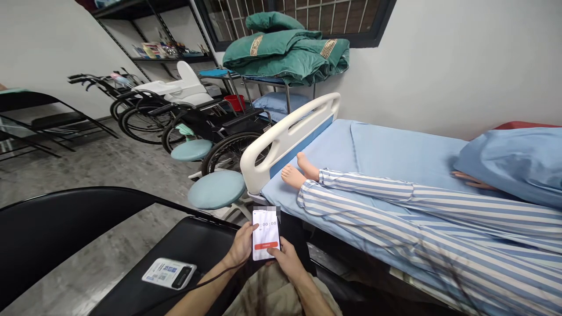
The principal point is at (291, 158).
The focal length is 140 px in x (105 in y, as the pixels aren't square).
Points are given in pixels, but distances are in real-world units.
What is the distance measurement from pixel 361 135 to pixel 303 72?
0.615 m

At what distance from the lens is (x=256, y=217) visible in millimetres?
412

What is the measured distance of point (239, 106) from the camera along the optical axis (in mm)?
1683

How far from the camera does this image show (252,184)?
20.14 inches

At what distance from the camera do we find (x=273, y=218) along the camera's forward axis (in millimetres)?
413

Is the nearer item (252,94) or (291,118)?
(291,118)

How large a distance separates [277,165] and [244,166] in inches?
6.81

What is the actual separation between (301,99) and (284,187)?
1314 mm

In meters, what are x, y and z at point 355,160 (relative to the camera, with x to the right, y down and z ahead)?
(0.323, 0.011, 0.691)

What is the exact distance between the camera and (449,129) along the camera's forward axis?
4.749ft

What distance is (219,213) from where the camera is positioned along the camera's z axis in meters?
1.040

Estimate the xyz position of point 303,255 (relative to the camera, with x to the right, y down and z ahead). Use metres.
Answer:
(0.042, 0.465, 0.498)

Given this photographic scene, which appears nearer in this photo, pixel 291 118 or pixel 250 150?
pixel 250 150

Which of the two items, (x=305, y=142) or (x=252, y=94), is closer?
(x=305, y=142)

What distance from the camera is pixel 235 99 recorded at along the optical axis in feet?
5.530

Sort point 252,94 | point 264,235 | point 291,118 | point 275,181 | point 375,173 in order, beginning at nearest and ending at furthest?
point 264,235 → point 291,118 → point 275,181 → point 375,173 → point 252,94

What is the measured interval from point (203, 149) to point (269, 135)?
2.512 feet

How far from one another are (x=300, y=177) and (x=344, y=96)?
132.2 cm

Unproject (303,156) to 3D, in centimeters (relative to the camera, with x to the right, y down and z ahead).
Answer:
(4.6, -0.9, 51.3)

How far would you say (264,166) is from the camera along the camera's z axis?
51.2 centimetres

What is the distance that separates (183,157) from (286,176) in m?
0.860

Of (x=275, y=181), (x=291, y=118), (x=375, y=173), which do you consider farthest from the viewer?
(x=375, y=173)

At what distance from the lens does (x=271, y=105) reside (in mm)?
1382
